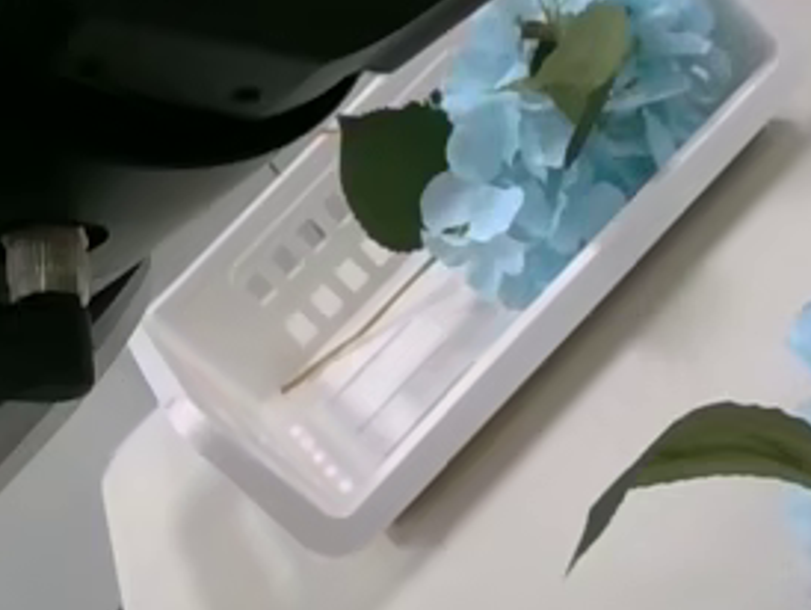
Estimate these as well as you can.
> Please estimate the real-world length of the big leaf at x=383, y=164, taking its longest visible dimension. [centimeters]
7.8 cm
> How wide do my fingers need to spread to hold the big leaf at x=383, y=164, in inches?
2.0 in
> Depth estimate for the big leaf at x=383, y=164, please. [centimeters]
63.0 cm
